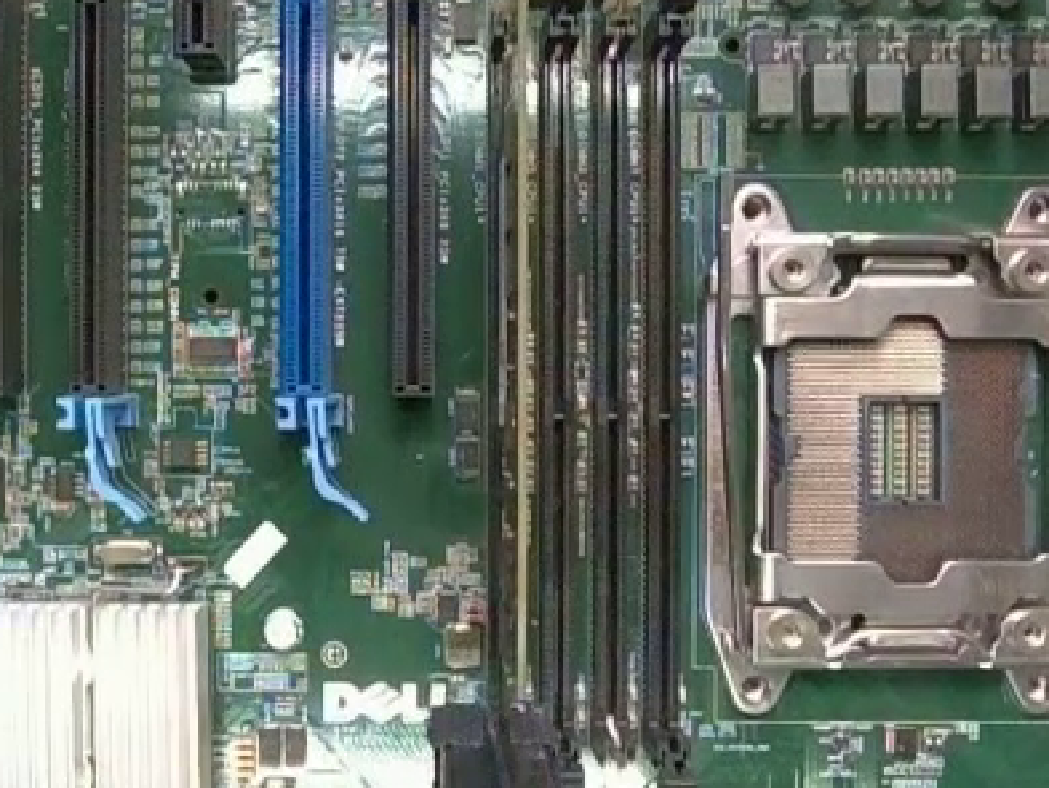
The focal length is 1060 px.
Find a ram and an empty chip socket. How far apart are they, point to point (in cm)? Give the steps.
Ram: at (511, 345), depth ≈ 20.8 cm
Empty chip socket: at (903, 436), depth ≈ 20.7 cm
Offset in the image plane ≈ 8.0 cm
Depth offset = 20.8 - 20.7 = 0.1 cm
Total distance = sqrt(offset in the image plane^2 + depth offset^2) = sqrt(8.0^2 + 0.1^2) = 8.0 cm
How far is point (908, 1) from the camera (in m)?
0.209
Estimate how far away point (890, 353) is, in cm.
20.6
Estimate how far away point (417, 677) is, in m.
0.210
